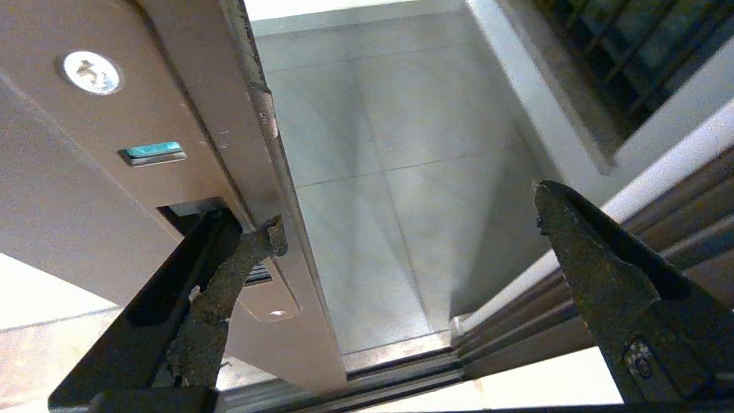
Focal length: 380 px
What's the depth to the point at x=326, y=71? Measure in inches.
Approximately 62.2 inches.
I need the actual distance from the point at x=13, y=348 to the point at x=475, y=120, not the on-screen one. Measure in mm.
Approximately 1693 millimeters.
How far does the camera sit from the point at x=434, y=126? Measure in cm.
Approximately 147.4 centimeters.
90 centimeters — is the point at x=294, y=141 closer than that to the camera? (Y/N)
N.
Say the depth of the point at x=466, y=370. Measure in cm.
Approximately 106.2 centimeters.
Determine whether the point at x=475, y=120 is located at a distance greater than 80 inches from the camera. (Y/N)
N.
